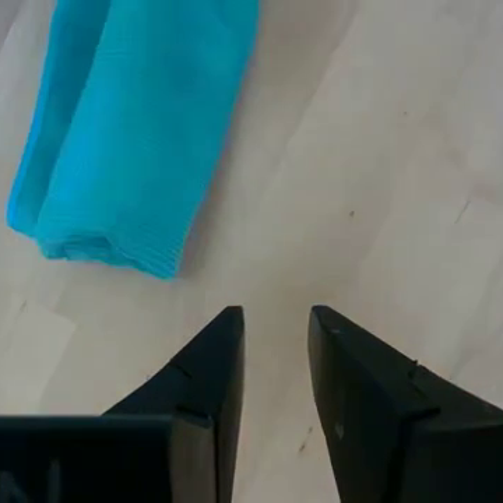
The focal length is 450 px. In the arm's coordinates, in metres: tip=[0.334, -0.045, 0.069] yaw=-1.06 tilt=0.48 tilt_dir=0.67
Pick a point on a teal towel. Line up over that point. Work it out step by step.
Teal towel: at (146, 62)
Spot straight below the gripper: (273, 325)
Offset right in the image: about -0.047 m
Offset up in the image: about 0.100 m
Image right, in the arm's axes = (cos(yaw), sin(yaw)) = (cos(-1.06), sin(-1.06)) = (0.489, -0.872)
Image up, in the arm's axes = (-sin(yaw), cos(yaw)) = (0.872, 0.489)
Move = offset right * image right + offset up * image up = -0.047 * (0.489, -0.872) + 0.100 * (0.872, 0.489) = (0.064, 0.090) m
New position = tip + move = (0.334, -0.045) + (0.064, 0.090) = (0.398, 0.045) m
Distance to move = sqrt(0.064^2 + 0.090^2) = 0.110 m
Lined up before the move (within 0.02 m)? 0.110 >= 0.02, so no
